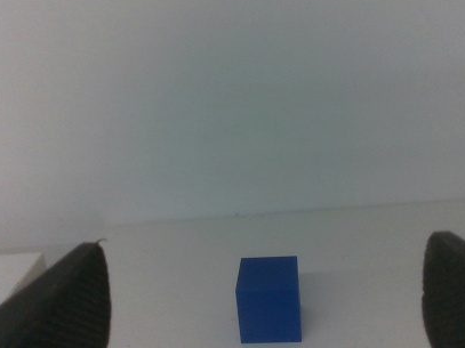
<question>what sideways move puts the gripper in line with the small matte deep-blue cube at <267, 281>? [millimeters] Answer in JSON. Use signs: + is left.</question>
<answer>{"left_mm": -12}</answer>
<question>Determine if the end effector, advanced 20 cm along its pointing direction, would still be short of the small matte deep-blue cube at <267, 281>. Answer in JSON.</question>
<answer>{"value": true}</answer>
